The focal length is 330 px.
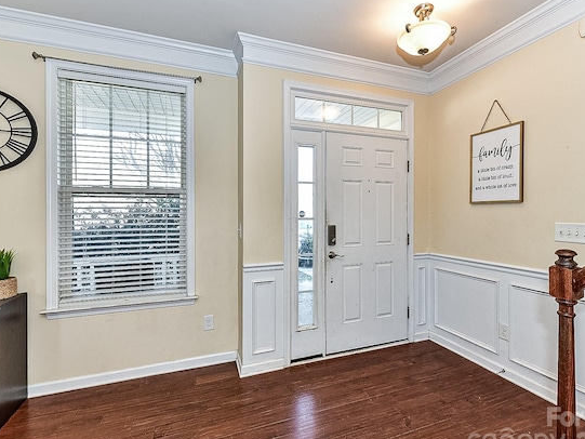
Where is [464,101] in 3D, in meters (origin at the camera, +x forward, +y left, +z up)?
(2.82, -1.52, 1.05)

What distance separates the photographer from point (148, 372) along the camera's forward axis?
8.94 ft

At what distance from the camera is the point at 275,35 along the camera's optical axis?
253cm

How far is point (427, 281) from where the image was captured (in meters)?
3.25

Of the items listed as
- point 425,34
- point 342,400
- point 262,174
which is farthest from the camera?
point 262,174

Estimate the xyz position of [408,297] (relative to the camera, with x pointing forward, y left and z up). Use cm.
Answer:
(320, -113, -76)

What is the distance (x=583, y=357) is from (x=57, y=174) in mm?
3733

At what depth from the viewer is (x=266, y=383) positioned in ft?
8.39

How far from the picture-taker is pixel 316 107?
9.45 feet

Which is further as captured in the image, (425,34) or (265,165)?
(265,165)

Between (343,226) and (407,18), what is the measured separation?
1.66 meters

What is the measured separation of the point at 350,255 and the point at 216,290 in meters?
1.20

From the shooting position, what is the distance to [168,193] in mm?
2760

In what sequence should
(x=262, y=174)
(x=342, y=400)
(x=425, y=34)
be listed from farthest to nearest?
1. (x=262, y=174)
2. (x=342, y=400)
3. (x=425, y=34)

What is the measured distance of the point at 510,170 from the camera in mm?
2408

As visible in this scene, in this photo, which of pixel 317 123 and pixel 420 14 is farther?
pixel 317 123

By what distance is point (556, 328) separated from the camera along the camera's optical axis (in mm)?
2155

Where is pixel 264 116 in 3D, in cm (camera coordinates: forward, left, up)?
(269, 22, 84)

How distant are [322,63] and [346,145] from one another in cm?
73

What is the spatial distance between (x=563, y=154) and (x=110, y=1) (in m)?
3.11

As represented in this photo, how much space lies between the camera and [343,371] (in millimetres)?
2689

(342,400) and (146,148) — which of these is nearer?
(342,400)

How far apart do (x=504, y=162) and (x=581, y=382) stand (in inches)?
60.4
